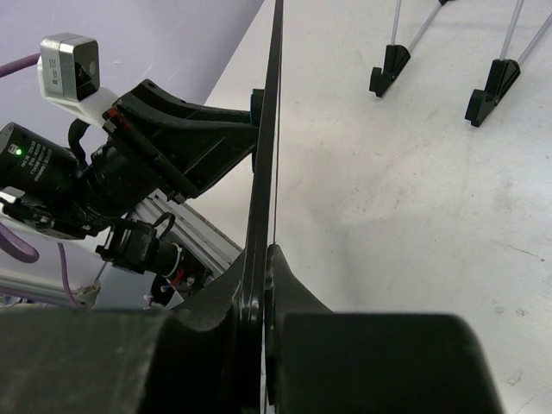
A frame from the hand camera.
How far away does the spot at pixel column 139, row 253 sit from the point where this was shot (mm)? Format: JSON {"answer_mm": 546}
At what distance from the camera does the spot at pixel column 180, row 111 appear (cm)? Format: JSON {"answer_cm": 30.7}
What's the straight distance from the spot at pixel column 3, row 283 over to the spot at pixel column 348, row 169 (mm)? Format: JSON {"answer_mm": 763}
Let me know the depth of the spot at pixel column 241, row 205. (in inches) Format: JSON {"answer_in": 23.3}
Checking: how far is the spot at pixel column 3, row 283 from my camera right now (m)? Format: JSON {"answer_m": 0.718}
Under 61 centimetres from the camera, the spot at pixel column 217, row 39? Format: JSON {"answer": false}
